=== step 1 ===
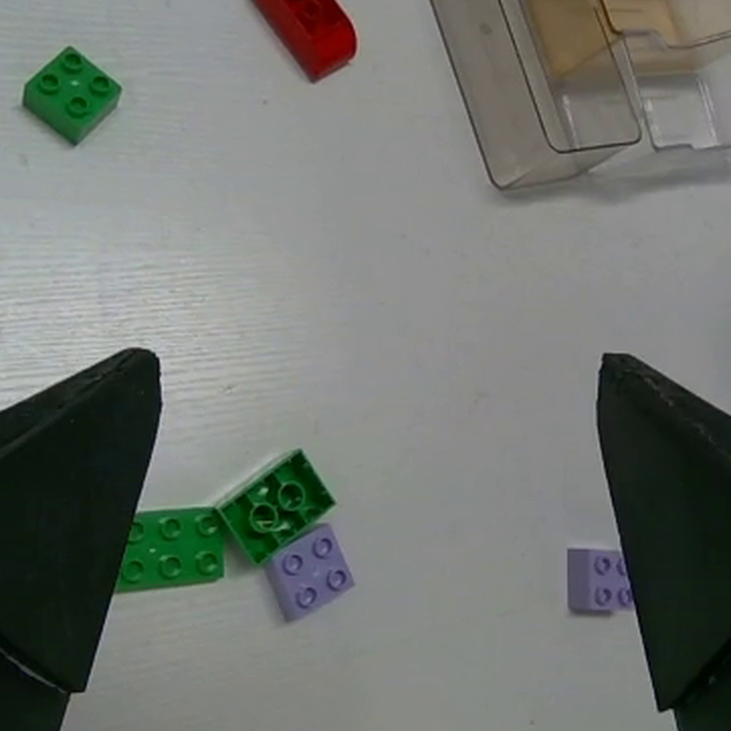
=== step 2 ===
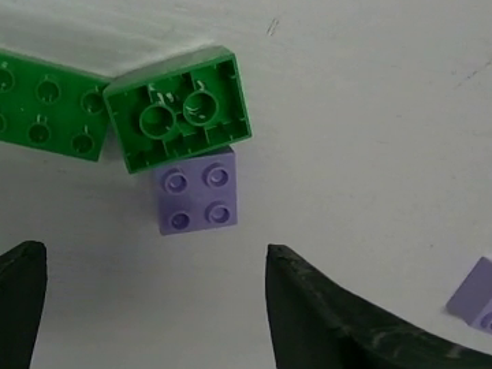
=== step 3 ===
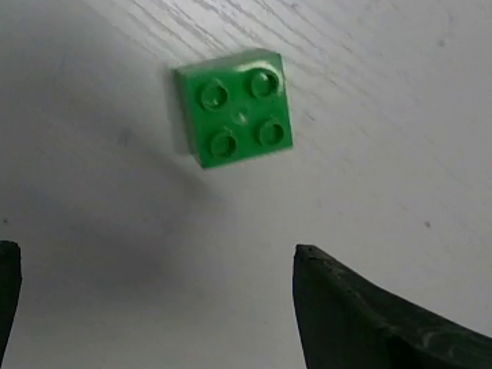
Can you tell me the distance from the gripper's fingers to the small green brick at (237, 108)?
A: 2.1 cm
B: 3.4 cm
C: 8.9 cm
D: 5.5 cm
D: 5.5 cm
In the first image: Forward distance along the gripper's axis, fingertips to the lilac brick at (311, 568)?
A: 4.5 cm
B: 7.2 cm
A: 4.5 cm
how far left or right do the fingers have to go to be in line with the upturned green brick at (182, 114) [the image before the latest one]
Right 0.8 cm.
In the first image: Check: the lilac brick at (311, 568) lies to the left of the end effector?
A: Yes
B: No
A: Yes
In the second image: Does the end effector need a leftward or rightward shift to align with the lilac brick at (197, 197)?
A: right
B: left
A: right
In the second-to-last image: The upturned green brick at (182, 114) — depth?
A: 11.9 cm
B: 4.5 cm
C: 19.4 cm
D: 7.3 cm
C: 19.4 cm
